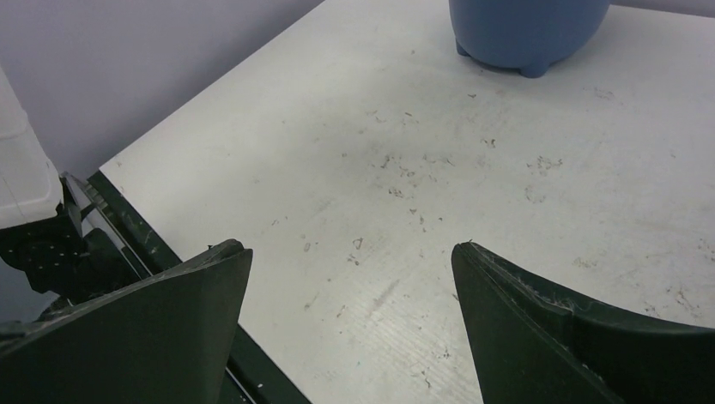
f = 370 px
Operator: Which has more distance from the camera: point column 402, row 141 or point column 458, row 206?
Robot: Point column 402, row 141
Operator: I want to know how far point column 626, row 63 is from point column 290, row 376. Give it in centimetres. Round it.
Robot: 56 centimeters
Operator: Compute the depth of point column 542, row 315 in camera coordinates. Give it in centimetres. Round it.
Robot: 8 centimeters
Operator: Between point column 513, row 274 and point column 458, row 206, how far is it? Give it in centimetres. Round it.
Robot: 32 centimeters
